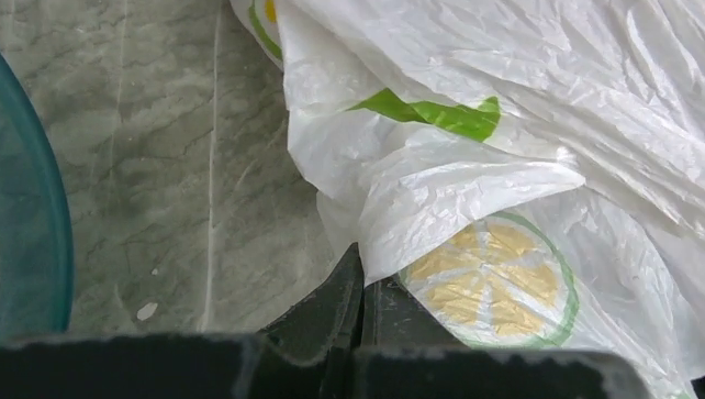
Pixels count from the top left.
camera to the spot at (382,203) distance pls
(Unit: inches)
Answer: Seen from the camera, the spot at (382,203) lies at a depth of 5.5 in.
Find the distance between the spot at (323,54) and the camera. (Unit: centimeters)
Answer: The spot at (323,54) lies at roughly 17.4 cm from the camera.
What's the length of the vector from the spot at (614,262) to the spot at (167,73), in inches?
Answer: Between the spot at (614,262) and the spot at (167,73), the distance is 8.4 in.
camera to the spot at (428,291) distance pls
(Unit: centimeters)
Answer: The estimated depth of the spot at (428,291) from the camera is 15.9 cm.
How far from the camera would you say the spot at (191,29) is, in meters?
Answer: The spot at (191,29) sits 0.212 m from the camera.
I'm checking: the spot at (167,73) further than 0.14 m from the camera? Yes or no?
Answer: yes
